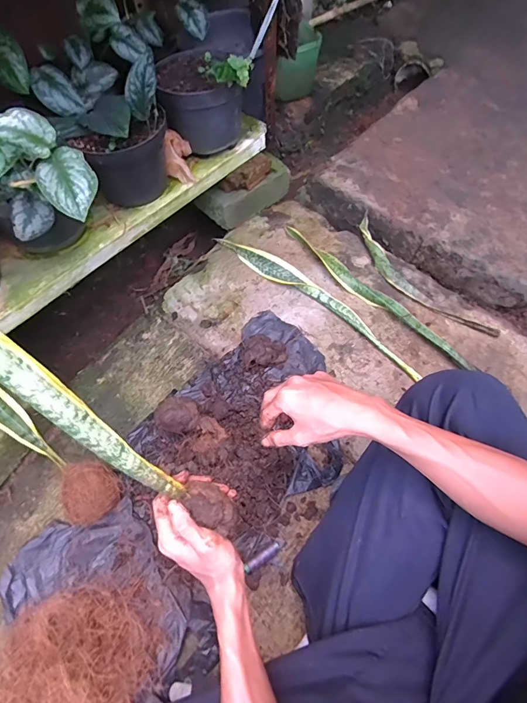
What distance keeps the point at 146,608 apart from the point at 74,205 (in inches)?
21.63

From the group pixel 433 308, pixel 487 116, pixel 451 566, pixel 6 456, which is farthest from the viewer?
pixel 487 116

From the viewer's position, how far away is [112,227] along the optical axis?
716 mm

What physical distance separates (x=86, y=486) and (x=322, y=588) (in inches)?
13.98

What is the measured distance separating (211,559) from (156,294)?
71.8cm

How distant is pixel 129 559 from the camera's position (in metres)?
0.585

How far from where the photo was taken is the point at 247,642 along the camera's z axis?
0.368 metres

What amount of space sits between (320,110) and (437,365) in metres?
1.027

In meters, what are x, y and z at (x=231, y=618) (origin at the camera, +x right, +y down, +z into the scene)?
(-0.031, 0.253, 0.367)

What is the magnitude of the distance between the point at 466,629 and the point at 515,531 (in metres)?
0.129

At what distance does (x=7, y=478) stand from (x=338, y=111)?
148.6 centimetres

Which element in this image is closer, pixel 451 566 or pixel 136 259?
pixel 451 566

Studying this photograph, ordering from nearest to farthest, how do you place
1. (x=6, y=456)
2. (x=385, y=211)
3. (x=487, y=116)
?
(x=6, y=456)
(x=385, y=211)
(x=487, y=116)

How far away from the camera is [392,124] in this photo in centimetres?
116.6

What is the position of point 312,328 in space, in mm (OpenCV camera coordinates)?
(99, -46, 786)

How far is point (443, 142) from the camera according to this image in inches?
43.47

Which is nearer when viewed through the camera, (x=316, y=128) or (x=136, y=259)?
(x=136, y=259)

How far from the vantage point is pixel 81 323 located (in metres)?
0.924

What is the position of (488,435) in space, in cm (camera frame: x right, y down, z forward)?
(24.2, 9.0, 41.9)

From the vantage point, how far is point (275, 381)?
2.387 feet

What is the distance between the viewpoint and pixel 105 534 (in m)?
0.604

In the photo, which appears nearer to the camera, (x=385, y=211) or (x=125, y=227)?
(x=125, y=227)

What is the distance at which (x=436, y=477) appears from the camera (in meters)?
0.405
